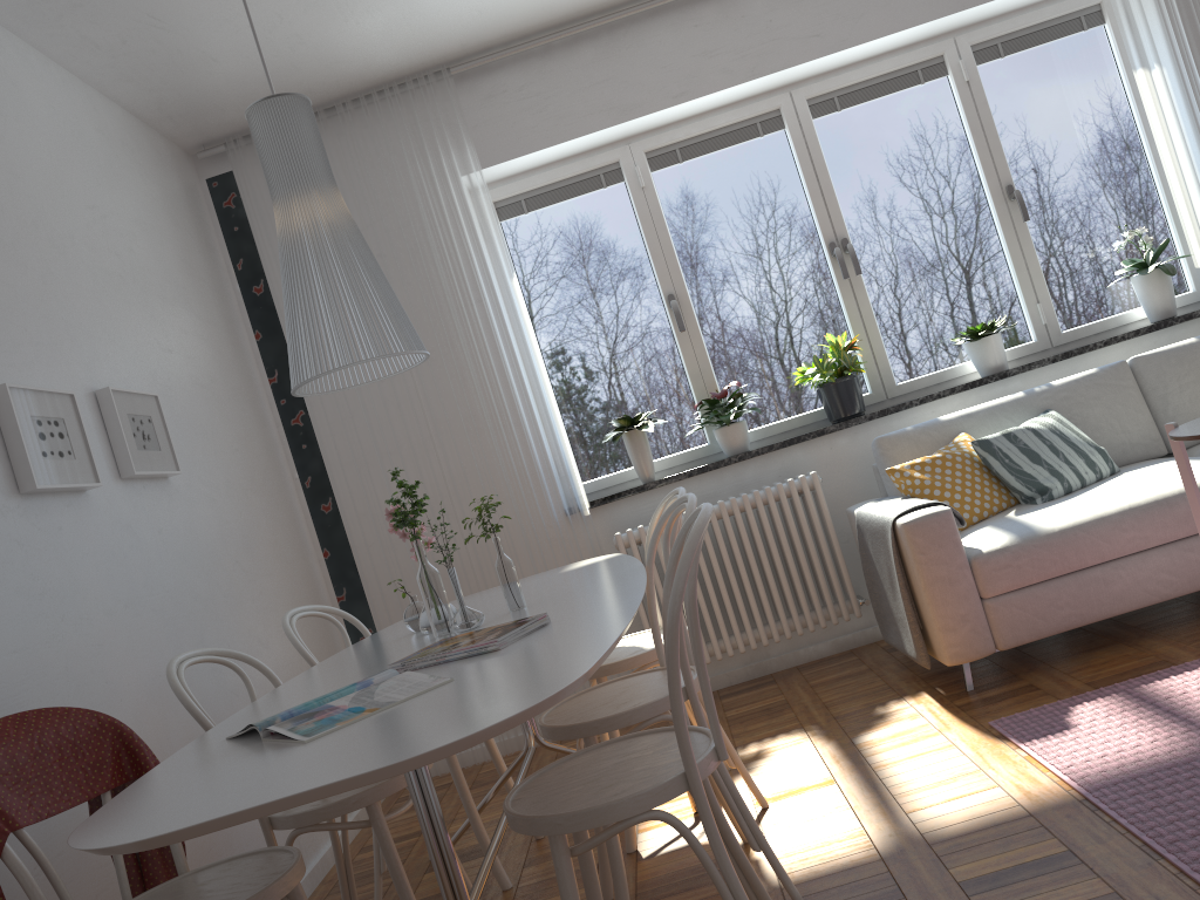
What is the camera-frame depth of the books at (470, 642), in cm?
206.1
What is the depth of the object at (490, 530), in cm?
255.4
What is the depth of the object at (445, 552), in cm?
242.4
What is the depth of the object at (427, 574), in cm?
266.3
